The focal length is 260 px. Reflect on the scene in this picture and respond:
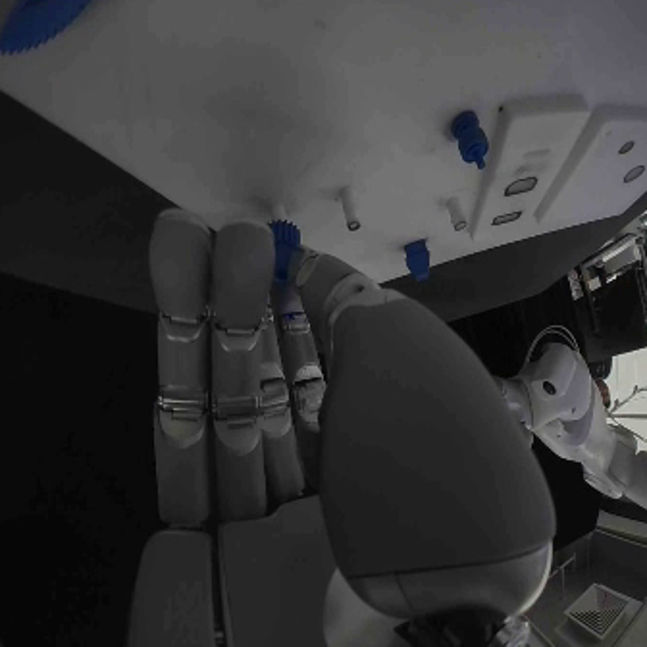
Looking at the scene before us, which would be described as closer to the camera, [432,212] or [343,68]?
[343,68]

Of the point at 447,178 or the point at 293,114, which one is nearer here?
the point at 293,114

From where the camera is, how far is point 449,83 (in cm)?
7.9

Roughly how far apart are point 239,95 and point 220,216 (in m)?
0.063

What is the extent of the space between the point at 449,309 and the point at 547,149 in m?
0.378

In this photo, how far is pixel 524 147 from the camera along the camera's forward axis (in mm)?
98

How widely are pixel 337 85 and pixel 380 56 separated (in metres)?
0.017

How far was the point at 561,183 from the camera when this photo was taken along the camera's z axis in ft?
0.408

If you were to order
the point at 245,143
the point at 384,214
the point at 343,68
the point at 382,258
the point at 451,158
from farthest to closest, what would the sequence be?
the point at 382,258, the point at 384,214, the point at 451,158, the point at 245,143, the point at 343,68

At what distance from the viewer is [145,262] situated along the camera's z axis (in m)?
0.152

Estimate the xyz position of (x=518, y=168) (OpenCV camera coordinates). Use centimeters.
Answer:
(11.1, -7.4, 11.3)

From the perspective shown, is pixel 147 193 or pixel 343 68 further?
pixel 147 193

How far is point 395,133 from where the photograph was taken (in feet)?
0.338

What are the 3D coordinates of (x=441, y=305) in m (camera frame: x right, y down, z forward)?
(0.201, -0.026, 0.410)

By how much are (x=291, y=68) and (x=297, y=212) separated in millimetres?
75

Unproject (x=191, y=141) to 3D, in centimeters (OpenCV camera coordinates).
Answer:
(-5.3, -5.8, 8.7)

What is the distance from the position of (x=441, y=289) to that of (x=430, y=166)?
23.8cm

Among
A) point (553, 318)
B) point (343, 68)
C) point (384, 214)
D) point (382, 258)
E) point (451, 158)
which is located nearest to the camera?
point (343, 68)

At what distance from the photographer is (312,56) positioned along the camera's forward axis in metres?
0.069

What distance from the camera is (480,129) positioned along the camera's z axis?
0.091 m

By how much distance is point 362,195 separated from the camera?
0.462ft

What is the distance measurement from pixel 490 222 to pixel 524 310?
55.32 inches

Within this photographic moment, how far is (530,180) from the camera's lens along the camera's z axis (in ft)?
0.395
